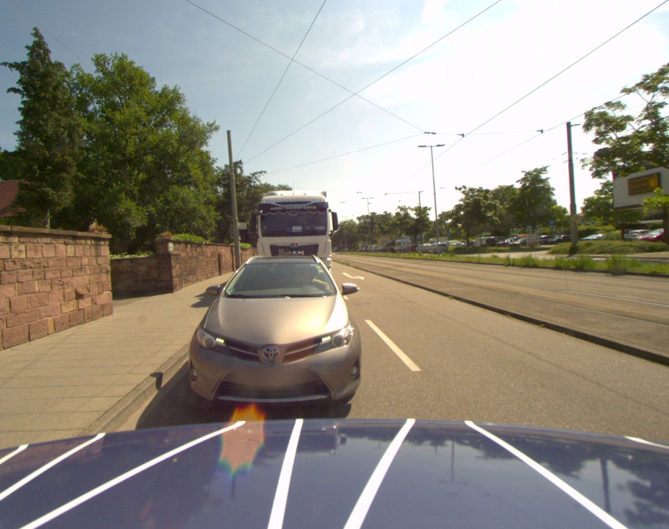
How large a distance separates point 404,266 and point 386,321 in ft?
57.7

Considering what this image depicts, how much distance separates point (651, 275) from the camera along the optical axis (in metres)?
11.8

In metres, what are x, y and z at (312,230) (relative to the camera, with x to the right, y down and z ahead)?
(-0.84, -1.21, 11.56)

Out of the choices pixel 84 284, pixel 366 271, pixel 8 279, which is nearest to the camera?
pixel 8 279

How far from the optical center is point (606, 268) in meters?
14.0

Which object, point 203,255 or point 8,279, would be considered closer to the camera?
point 8,279

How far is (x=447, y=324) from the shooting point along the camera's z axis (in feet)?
24.2

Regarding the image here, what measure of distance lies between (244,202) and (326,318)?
36.3m

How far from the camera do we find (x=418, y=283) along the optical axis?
14293mm

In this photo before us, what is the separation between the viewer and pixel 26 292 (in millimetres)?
5105

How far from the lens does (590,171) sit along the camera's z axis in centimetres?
2307

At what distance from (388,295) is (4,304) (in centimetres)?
991

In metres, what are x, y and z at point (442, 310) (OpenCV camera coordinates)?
(2.72, 1.17, 8.93)

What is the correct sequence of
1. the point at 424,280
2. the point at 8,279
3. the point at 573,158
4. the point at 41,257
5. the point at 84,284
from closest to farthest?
the point at 8,279 < the point at 41,257 < the point at 84,284 < the point at 424,280 < the point at 573,158

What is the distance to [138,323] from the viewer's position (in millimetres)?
7273

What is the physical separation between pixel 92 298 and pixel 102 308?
0.47m

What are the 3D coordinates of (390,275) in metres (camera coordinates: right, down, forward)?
(2.87, 0.58, 18.31)

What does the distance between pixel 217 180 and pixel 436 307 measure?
38868 millimetres

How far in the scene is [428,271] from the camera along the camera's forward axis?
2000cm

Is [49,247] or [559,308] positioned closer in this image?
[49,247]

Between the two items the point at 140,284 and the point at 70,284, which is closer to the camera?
the point at 70,284

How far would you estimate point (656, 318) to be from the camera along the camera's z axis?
7.02 m

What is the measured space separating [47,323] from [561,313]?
10.5 metres
